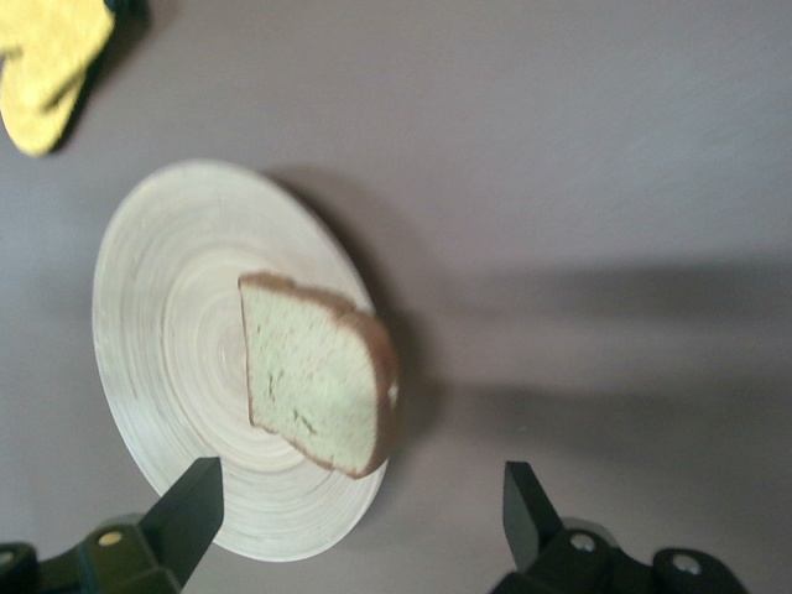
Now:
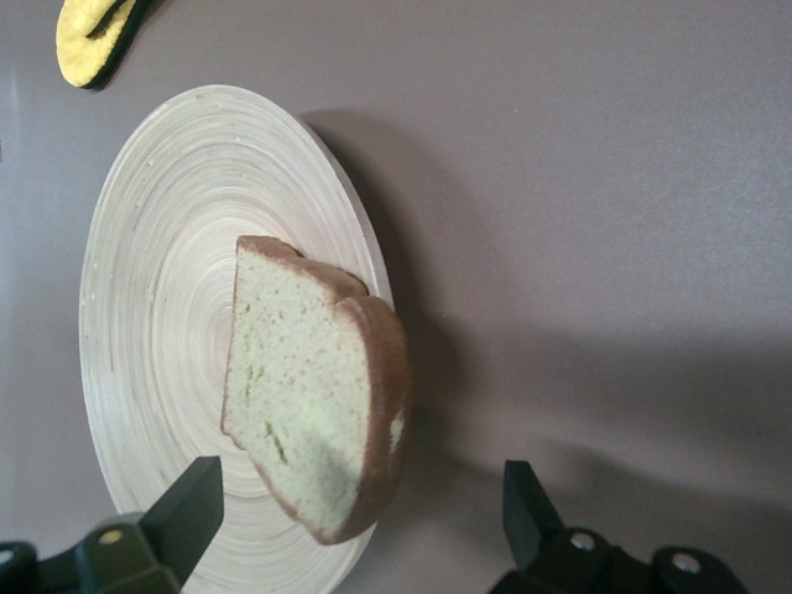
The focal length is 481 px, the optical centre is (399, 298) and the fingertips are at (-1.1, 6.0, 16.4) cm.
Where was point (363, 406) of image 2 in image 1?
[370, 382]
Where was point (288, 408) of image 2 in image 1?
[311, 395]
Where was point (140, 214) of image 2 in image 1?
[138, 266]
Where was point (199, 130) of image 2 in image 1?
[186, 196]
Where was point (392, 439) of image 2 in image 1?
[392, 399]
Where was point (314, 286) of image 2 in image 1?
[318, 308]
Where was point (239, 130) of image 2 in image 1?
[224, 194]
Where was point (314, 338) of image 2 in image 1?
[324, 344]
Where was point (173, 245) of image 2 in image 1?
[173, 287]
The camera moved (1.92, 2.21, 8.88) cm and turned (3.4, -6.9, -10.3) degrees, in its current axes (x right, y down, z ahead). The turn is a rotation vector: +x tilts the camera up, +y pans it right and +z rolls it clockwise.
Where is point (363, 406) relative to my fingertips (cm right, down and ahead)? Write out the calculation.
In image 1: (370, 382)
Lens distortion: small
Without the rotation = (370, 382) rotated by (-3.4, 6.9, 10.3) degrees = (410, 410)
Disparity in x = 410 − 363 = 47 px
Pixels from centre = 410 − 399 = 11 px
Depth = (focal length × move right − pixels from centre × move ahead) ÷ disparity = (481 × 1.92 − 11 × 8.88) ÷ 47 = (923.52 − 97.68) ÷ 47 = 825.84 ÷ 47 = 17.6 cm
Right of the camera = (x − centre x) × depth ÷ focal length = (363 − 399) × 17.6 ÷ 481 = -1.3 cm
Down from the camera = (y − centre y) × depth ÷ focal length = (406 − 298) × 17.6 ÷ 481 = 4.0 cm
Offset = (right, down, depth) − fingertips = (-1.3, 4.0, 17.6) − (-1.1, 6.0, 16.4) = (-0.2, -2.0, 1.2) cm
If I closed now, would that point be between the fingertips? no
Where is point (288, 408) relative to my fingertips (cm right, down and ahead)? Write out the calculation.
In image 1: (311, 395)
Lens distortion: small
Without the rotation = (311, 395) rotated by (-3.4, 6.9, 10.3) degrees = (351, 411)
Disparity in x = 351 − 288 = 63 px
Pixels from centre = 351 − 399 = -48 px
Depth = (focal length × move right − pixels from centre × move ahead) ÷ disparity = (481 × 1.92 − (-48) × 8.88) ÷ 63 = (923.52 − (-426.24)) ÷ 63 = 1349.76 ÷ 63 = 21.4 cm
Right of the camera = (x − centre x) × depth ÷ focal length = (288 − 399) × 21.4 ÷ 481 = -4.9 cm
Down from the camera = (y − centre y) × depth ÷ focal length = (408 − 298) × 21.4 ÷ 481 = 4.9 cm
Offset = (right, down, depth) − fingertips = (-4.9, 4.9, 21.4) − (-1.1, 6.0, 16.4) = (-3.8, -1.1, 5.0) cm
If I closed now, would that point be between the fingertips? no
